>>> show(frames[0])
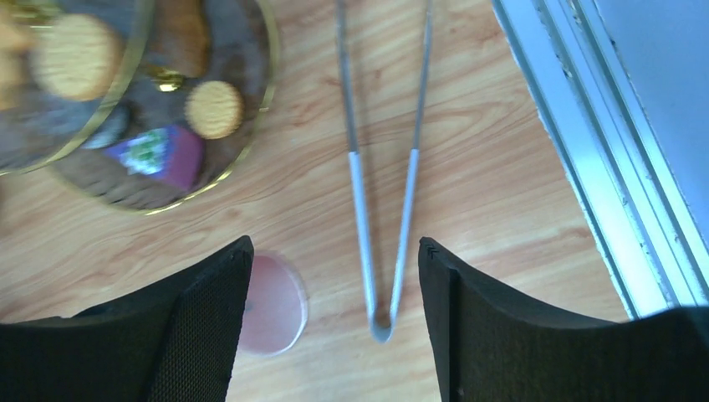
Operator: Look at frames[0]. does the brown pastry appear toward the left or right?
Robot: Left.
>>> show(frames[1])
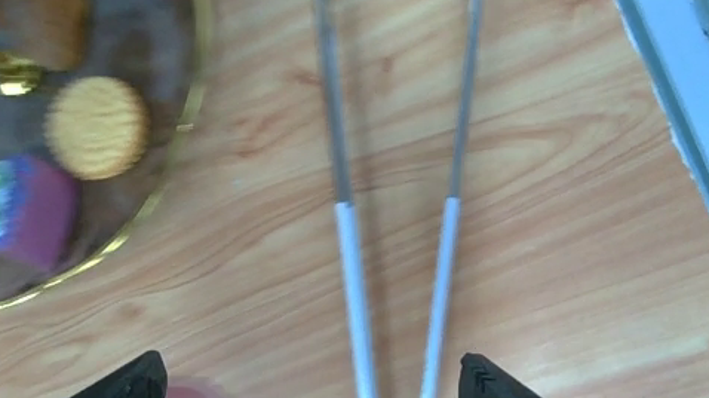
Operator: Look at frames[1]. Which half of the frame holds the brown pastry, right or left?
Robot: Left.
